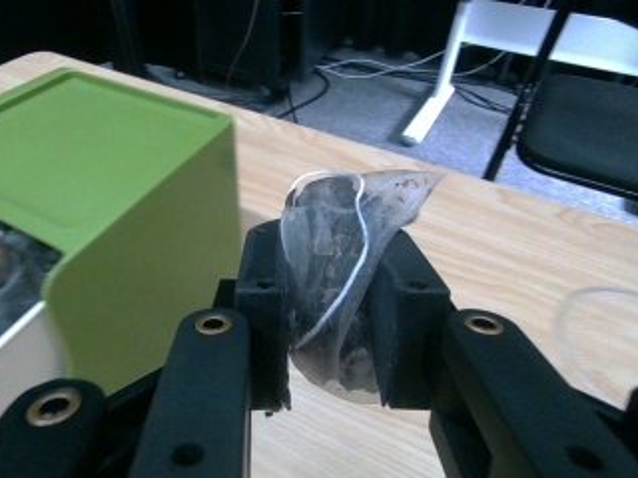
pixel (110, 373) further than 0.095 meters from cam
yes
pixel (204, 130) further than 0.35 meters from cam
no
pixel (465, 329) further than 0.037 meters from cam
yes
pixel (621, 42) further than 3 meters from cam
no
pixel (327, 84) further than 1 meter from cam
yes
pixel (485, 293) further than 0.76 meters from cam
no
